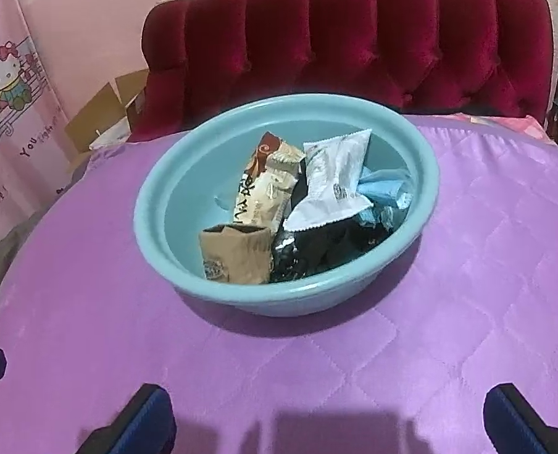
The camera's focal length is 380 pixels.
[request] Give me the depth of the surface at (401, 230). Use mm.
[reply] 251 millimetres
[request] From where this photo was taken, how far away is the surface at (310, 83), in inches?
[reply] 40.8 inches
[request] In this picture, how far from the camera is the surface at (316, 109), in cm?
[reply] 40.9 centimetres
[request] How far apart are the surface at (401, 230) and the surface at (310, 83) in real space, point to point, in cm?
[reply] 88.8 centimetres
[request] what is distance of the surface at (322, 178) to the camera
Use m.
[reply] 0.319 metres
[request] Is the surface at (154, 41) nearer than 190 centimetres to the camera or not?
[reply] yes
